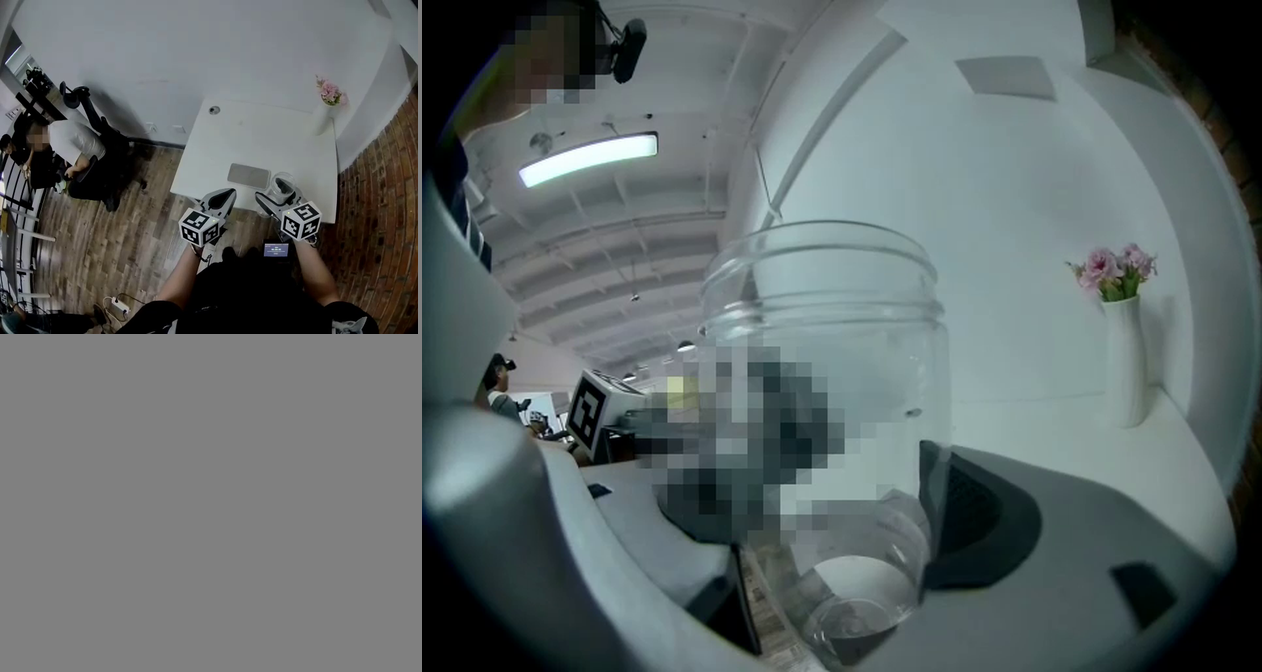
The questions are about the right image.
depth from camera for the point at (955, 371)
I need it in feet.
1.9
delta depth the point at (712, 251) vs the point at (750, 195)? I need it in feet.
5.3
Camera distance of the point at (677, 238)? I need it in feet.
8.2
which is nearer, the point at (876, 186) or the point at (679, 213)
point at (876, 186)
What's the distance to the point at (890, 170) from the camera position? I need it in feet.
1.8
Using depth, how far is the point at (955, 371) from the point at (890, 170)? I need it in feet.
2.4
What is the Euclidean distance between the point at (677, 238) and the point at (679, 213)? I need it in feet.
3.1
